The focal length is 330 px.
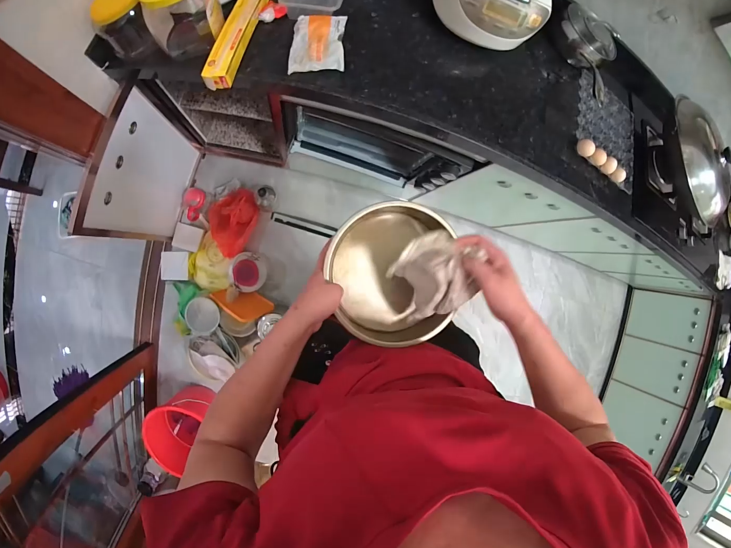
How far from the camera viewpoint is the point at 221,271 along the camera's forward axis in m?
1.132

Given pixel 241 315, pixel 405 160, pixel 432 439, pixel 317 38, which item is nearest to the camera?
pixel 432 439

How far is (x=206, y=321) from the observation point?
1086mm

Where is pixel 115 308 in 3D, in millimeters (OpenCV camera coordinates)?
(-1152, 145, 1156)

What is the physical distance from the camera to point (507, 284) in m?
0.374

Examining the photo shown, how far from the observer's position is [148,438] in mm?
935

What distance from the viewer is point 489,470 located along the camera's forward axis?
0.568ft

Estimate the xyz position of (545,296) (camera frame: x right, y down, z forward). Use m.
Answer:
(0.956, 0.114, 1.538)

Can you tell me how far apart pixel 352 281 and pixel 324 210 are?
0.858 m

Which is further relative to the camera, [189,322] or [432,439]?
[189,322]

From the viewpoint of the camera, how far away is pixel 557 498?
5.71 inches

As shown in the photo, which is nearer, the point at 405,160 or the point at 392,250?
the point at 392,250

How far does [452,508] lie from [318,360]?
345mm

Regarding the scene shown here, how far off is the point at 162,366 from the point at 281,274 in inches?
27.85

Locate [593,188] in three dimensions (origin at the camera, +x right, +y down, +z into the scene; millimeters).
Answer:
(560, -217, 639)

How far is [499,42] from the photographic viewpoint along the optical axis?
0.503m

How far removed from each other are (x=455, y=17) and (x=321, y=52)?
0.268 metres

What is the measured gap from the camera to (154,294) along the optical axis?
1.188 metres

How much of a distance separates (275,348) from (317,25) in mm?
547

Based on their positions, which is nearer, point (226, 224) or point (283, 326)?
point (283, 326)

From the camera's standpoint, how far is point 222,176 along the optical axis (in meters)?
1.182

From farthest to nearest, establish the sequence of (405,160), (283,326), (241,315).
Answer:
(241,315) → (405,160) → (283,326)

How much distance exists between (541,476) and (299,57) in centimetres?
63.9
